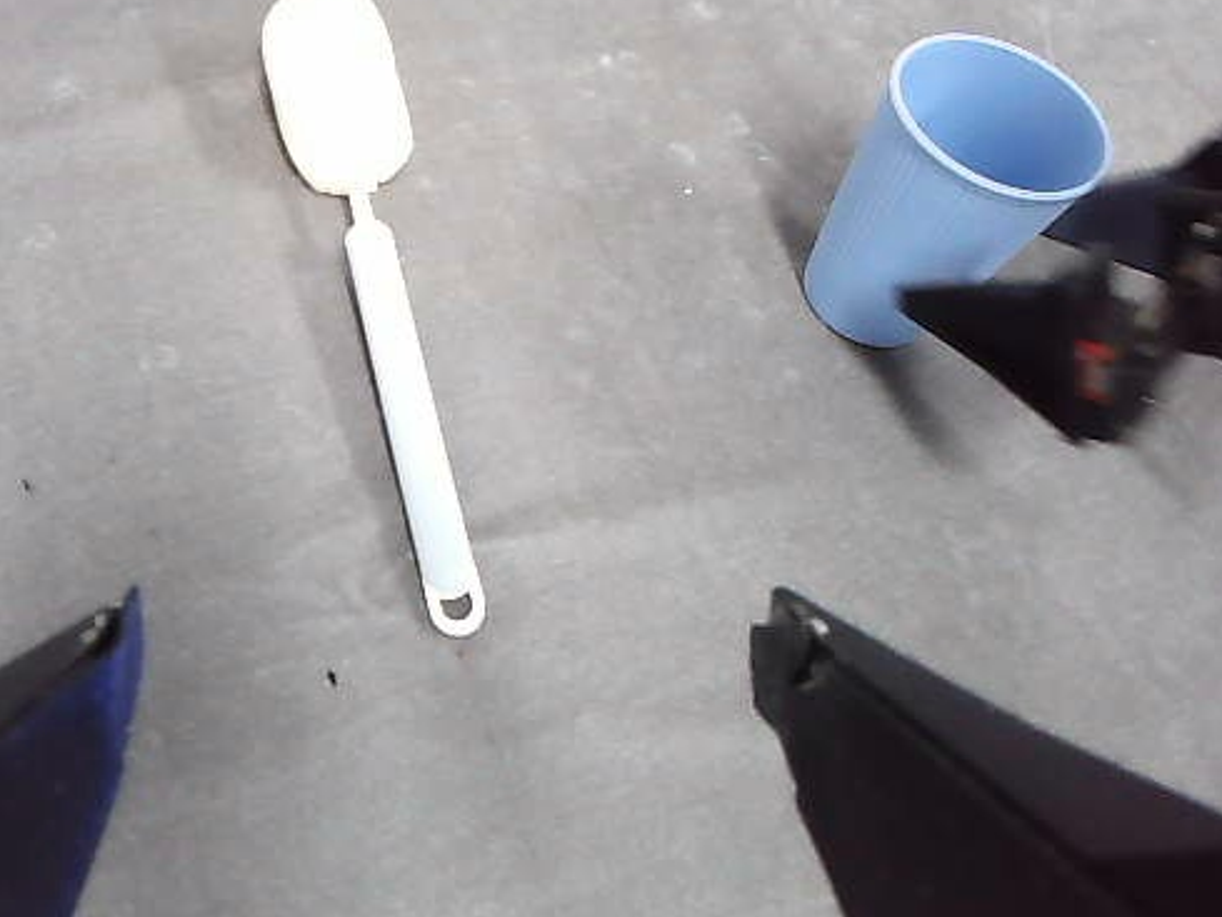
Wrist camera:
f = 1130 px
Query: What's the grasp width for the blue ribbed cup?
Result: 7.2 cm
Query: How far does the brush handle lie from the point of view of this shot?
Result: 39.5 cm
